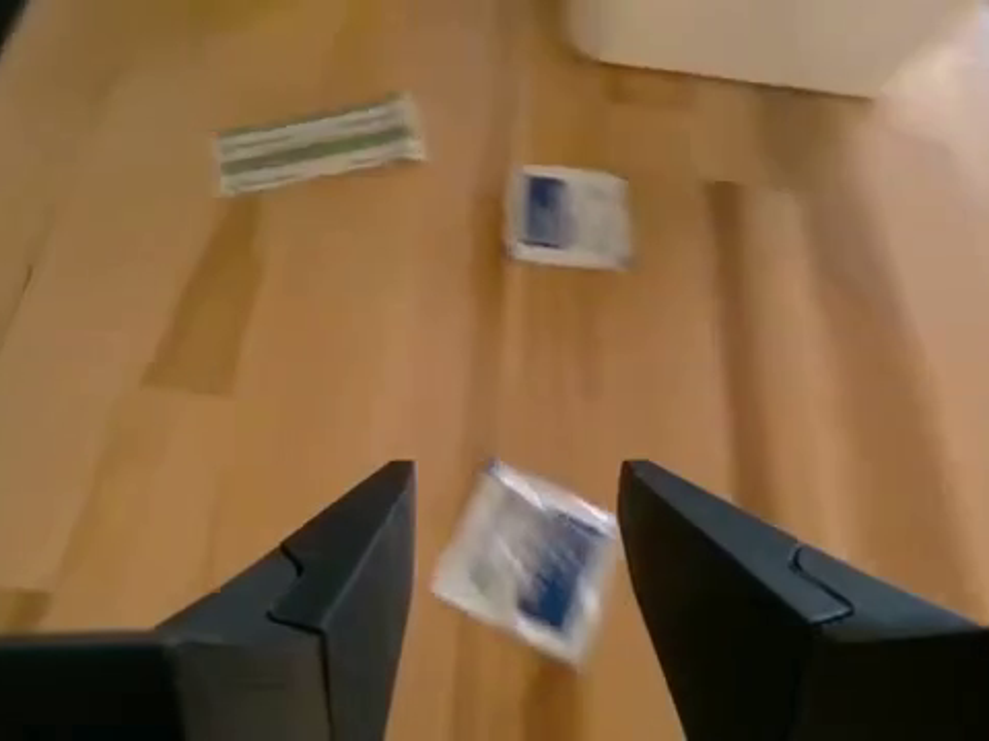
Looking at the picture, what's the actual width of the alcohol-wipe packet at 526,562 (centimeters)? 5.1
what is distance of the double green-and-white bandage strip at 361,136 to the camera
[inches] 11.4
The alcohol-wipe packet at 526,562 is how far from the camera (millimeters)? 221
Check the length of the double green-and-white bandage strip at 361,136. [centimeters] 8.6
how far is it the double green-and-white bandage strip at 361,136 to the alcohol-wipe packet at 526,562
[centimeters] 19.1
